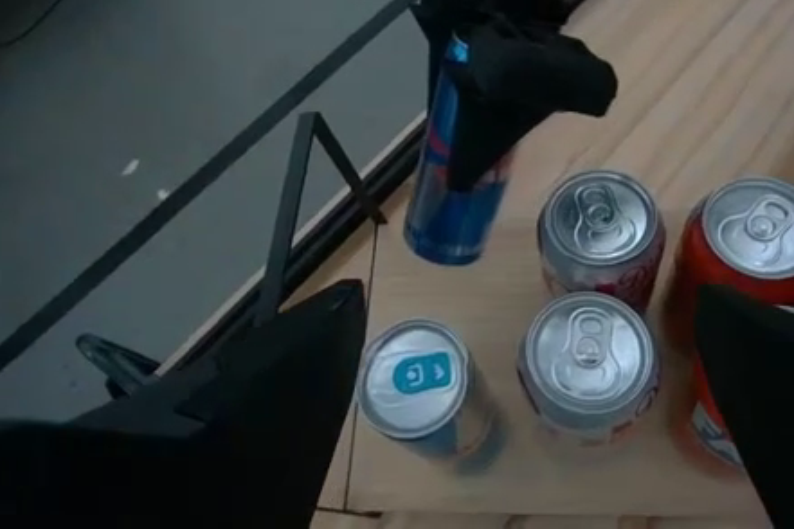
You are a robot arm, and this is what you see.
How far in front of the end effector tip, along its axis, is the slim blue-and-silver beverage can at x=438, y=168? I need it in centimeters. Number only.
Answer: 19.8
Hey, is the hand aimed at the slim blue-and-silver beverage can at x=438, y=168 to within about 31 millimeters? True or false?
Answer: False.
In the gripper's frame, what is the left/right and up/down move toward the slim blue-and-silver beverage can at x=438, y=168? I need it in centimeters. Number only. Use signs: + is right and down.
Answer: [-3.3, 2.8]
